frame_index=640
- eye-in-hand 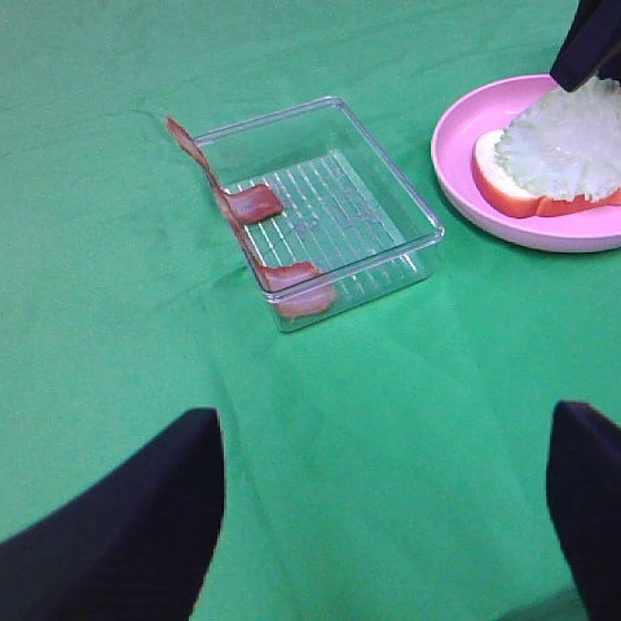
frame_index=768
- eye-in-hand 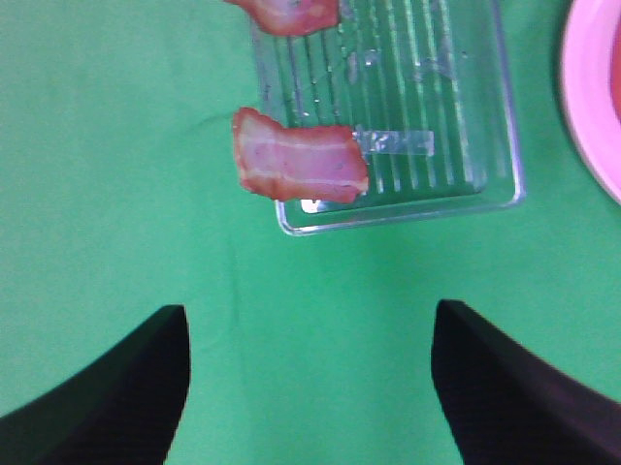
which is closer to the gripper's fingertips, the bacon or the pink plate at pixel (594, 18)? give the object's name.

the bacon

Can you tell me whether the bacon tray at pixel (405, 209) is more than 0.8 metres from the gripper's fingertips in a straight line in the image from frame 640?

no

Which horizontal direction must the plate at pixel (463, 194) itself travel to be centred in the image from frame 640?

left

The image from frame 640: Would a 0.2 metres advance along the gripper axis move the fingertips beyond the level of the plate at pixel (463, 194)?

no

